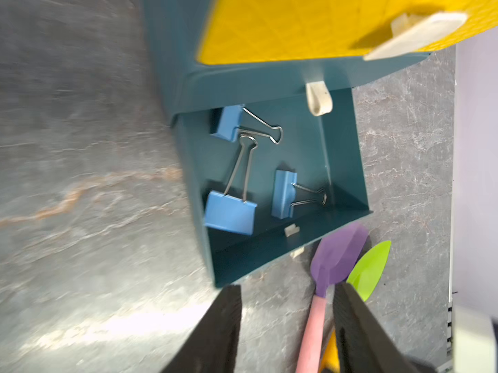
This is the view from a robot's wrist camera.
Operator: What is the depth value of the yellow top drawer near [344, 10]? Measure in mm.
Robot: Depth: 74 mm.
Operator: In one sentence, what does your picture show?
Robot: It shows an open teal drawer holding blue binder clips, with colourful utensils lying next to it on a grey surface.
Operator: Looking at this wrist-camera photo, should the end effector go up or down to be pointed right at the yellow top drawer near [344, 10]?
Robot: Up in the wrist-cam view.
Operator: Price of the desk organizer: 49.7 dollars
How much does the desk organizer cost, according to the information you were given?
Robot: The desk organizer costs 49.7 dollars.
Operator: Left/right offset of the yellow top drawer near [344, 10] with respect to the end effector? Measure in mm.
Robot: Approximately 20 mm right.
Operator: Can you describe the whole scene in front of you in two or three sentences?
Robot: A small teal drawer unit stands on a grey, marble-patterned surface, with a yellow part on top and a lower drawer pulled open to show three blue binder clips. Beside it lie utensils with purple and green heads, partly hidden by my dark gripper fingers at the bottom of the view. Part of a white object is visible at the right edge.
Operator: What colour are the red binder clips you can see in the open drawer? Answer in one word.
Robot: Blue
